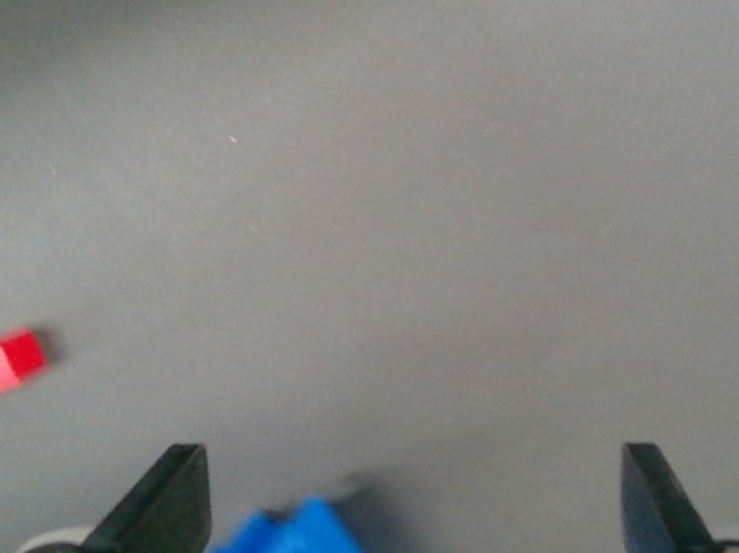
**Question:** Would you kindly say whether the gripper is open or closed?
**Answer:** It is open.

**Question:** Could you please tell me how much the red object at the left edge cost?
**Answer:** Sorry, I can't tell its price.

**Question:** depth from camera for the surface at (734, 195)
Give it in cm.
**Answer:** approx. 49.9 cm

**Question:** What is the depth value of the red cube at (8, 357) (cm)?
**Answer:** approx. 58.8 cm

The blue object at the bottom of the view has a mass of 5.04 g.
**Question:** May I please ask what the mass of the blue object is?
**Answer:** The blue object has a mass of 5.04 g.

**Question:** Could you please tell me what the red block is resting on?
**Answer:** The red block is resting on a plain grey surface.

